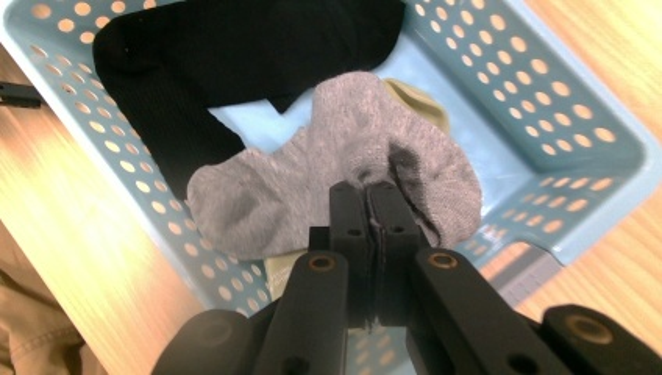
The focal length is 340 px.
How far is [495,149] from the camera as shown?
0.229m

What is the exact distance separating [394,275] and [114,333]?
0.280m

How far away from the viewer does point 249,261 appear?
0.744 ft

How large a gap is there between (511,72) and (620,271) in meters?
0.153

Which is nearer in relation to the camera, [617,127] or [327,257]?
[327,257]

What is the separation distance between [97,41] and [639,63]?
0.352 metres

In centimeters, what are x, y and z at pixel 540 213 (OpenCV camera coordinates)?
(11.3, 1.4, 18.1)

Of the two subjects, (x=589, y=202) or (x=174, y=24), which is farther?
(x=174, y=24)

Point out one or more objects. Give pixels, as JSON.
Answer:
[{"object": "grey sock", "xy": [313, 188]}]

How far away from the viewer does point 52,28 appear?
0.689 ft

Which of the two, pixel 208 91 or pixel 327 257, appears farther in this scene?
pixel 208 91

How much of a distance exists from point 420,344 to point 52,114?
33.0cm

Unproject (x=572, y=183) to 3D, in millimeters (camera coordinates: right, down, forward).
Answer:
(129, -2, 180)

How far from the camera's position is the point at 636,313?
0.722ft

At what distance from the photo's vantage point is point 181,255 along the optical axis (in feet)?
0.574

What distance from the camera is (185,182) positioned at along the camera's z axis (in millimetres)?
216

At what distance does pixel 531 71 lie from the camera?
0.171 meters

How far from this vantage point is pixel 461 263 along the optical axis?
0.228ft
